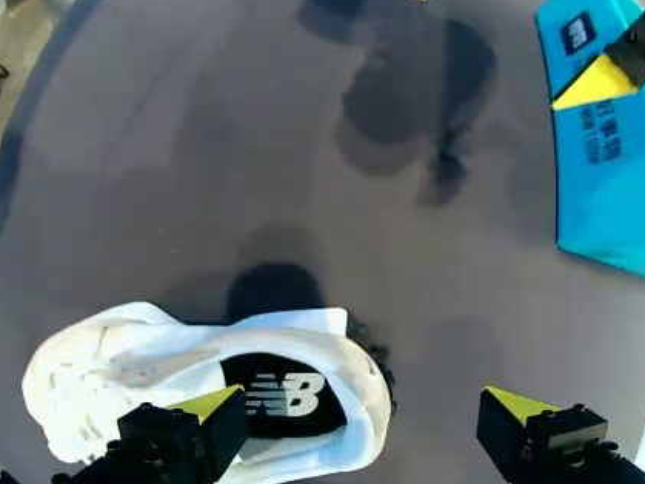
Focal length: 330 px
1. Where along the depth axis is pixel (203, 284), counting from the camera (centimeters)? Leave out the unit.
23.5
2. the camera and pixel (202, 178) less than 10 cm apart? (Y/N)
N
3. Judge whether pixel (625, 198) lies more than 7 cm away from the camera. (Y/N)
Y
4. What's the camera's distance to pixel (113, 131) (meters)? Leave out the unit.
0.240
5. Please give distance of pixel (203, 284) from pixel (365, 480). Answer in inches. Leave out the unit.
8.5
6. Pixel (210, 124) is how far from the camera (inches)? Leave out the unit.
9.8
